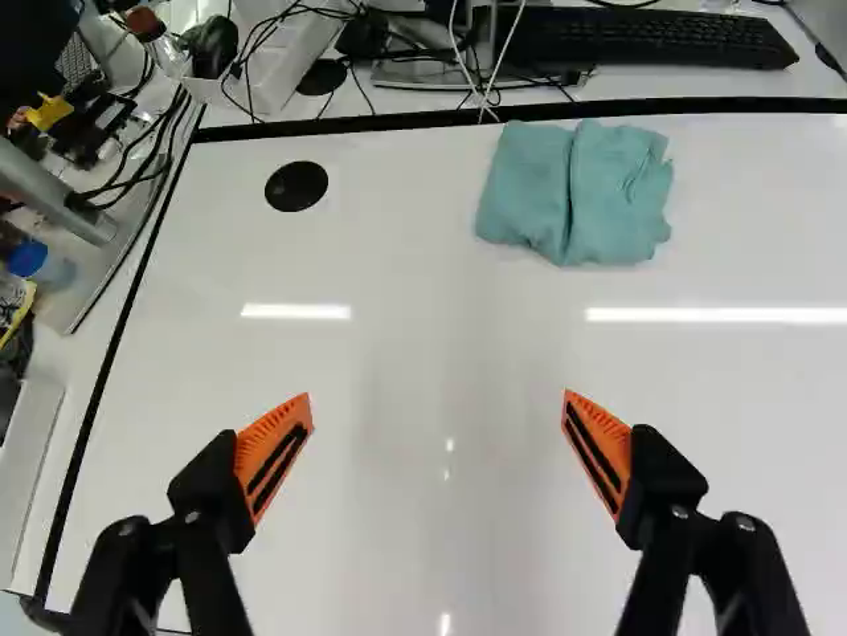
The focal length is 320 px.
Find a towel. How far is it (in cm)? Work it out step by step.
Position in the image: (575, 194)
Opposite edges: (481, 192), (668, 192)
Span in the image = 668 - 481 = 187 px
Actual span ≈ 22.5 cm
Distance = focal length · actual span / span in the image = 320 · 22.5 / 187 = 38.5 cm
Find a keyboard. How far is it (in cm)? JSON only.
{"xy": [662, 37], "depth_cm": 43.8}
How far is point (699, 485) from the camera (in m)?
0.103
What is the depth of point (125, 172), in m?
0.473
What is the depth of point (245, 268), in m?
0.398
